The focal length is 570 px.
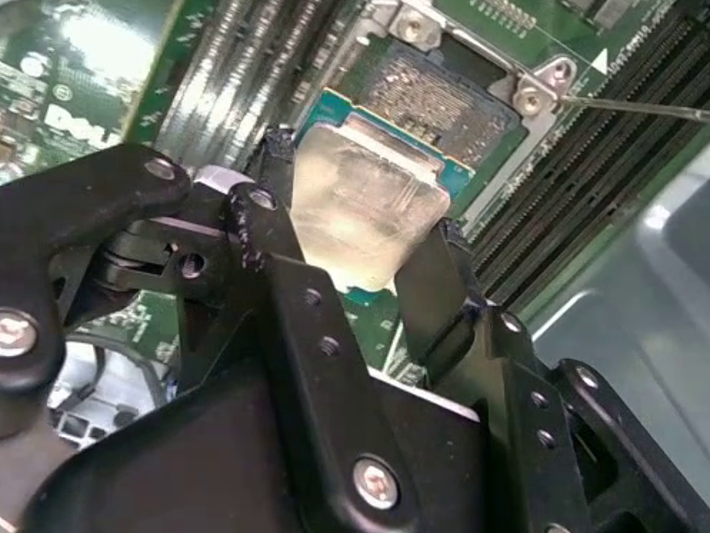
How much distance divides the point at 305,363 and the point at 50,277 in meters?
0.034

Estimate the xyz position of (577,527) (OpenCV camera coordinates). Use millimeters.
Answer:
(28, 33, 75)

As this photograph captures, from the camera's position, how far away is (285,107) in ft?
0.606

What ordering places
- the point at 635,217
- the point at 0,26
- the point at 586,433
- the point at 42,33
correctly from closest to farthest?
the point at 586,433 < the point at 0,26 < the point at 42,33 < the point at 635,217

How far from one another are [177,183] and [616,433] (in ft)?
0.298

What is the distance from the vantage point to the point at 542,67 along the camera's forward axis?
18.2cm

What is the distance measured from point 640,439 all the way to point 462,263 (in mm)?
53

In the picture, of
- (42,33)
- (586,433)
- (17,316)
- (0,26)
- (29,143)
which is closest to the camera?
(17,316)

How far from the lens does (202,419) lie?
66mm

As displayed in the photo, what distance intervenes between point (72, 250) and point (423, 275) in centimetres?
9.0

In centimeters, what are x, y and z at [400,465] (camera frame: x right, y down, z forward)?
(0.5, 2.3, 6.8)

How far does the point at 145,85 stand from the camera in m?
0.146

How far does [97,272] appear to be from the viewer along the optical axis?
9.4 centimetres

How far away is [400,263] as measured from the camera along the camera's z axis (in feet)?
0.518

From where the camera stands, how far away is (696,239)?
7.79 inches

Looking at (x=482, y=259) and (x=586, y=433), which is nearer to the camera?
(x=586, y=433)

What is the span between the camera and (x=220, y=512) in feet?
0.191

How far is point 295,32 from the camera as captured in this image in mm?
170

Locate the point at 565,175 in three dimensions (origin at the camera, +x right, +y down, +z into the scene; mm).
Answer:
(75, -33, 206)

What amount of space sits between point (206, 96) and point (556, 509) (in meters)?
0.155

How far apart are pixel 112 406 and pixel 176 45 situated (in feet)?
0.673

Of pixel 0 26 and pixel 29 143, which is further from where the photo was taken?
pixel 29 143

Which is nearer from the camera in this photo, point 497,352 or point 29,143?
point 497,352
